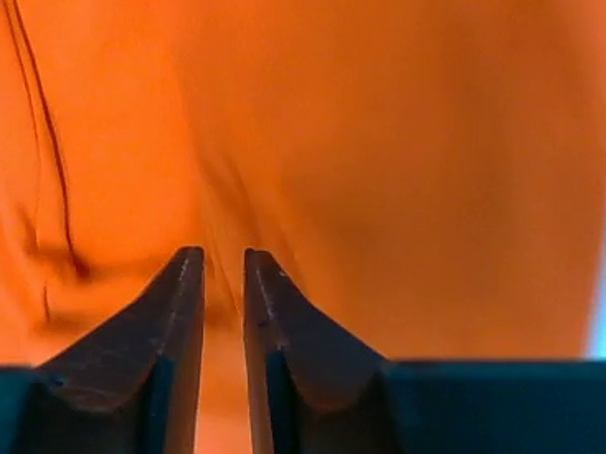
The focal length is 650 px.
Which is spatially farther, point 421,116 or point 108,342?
point 421,116

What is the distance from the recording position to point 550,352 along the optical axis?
7.71 inches

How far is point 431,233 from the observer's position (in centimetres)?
18.2

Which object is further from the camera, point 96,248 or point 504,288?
point 96,248

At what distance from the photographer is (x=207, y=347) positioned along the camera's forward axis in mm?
223

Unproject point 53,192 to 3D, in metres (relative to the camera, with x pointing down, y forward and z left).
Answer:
(-0.011, 0.197, 0.078)

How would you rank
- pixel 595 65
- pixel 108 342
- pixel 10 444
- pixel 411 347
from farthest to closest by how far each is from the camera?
pixel 411 347
pixel 595 65
pixel 108 342
pixel 10 444

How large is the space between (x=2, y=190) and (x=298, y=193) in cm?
9.5

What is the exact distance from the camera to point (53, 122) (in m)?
0.186

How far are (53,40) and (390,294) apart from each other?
0.121 meters

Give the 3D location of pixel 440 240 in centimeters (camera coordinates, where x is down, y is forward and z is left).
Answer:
(0.3, 18.2, -3.6)

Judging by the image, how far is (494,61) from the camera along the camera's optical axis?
0.500 ft

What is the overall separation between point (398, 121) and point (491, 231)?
0.039m

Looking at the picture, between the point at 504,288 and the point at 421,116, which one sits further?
the point at 504,288

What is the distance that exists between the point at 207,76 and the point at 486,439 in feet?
0.487

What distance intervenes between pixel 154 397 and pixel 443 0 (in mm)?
115

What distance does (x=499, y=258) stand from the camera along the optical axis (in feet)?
0.595

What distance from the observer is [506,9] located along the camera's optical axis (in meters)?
0.145

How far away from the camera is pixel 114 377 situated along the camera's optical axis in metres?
0.075

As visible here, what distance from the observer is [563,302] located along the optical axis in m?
0.185

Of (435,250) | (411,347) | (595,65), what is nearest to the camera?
(595,65)

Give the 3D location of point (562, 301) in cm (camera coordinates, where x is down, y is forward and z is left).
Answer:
(1.9, 18.5, -6.9)
